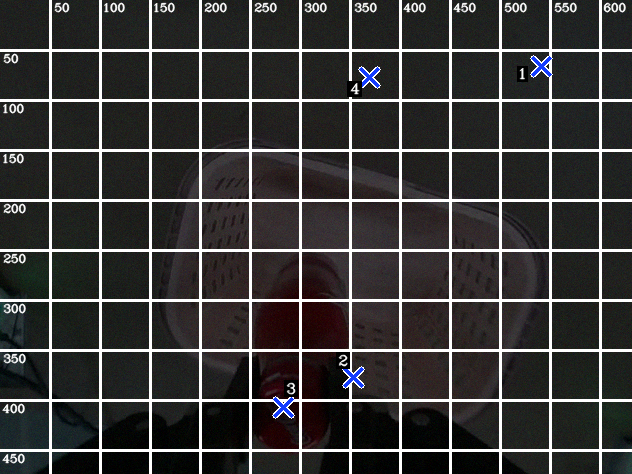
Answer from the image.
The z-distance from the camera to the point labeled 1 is 40.7 cm.
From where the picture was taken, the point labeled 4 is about 42.7 cm away.
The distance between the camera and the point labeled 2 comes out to 38.9 cm.
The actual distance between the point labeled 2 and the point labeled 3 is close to 27.9 cm.
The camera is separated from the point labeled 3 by 12.8 cm.
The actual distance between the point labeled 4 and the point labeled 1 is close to 18.3 cm.
